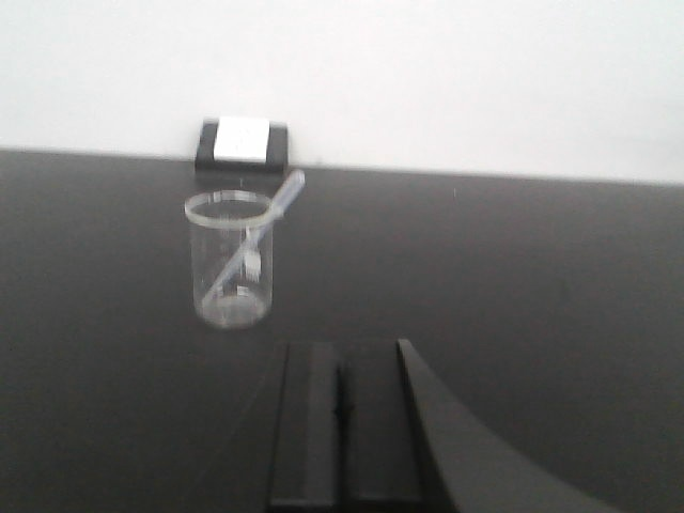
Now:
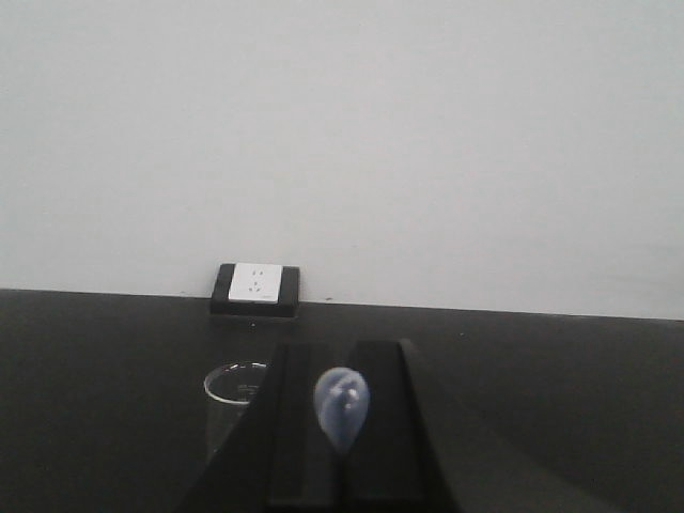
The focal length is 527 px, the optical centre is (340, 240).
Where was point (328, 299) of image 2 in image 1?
[319, 160]
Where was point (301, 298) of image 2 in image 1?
[291, 159]
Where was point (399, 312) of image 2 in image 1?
[392, 173]
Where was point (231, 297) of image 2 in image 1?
[216, 155]
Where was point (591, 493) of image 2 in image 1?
[581, 320]
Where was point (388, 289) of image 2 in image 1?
[381, 150]
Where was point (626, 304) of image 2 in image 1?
[626, 165]
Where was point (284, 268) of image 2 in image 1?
[272, 126]
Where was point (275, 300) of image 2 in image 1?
[263, 159]
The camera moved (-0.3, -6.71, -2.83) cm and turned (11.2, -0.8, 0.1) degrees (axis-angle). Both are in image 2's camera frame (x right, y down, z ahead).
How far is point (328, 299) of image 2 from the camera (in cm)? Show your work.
Match in image 1: (319, 160)
Lens distortion: small
With the camera's turn undone = (319, 160) rotated by (-11.2, 0.8, -0.1) degrees = (327, 264)
Shift in y = 264 - 299 = -35 px
Pixels from centre = 264 - 240 = 24 px
Depth = (focal length × move down - pixels from centre × move ahead) / shift = (527 × (-6.71) - 24 × (-2.83)) / (-35) = (-3536.17 - (-67.92)) / (-35) = -3468.25 / (-35) = 99.1 cm
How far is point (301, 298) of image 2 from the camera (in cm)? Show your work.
Match in image 1: (291, 159)
Lens distortion: small
With the camera's turn undone = (291, 159) rotated by (-11.2, 0.8, -0.1) degrees = (299, 263)
Shift in y = 263 - 298 = -35 px
Pixels from centre = 263 - 240 = 23 px
Depth = (focal length × move down - pixels from centre × move ahead) / shift = (527 × (-6.71) - 23 × (-2.83)) / (-35) = (-3536.17 - (-65.09)) / (-35) = -3471.08 / (-35) = 99.2 cm
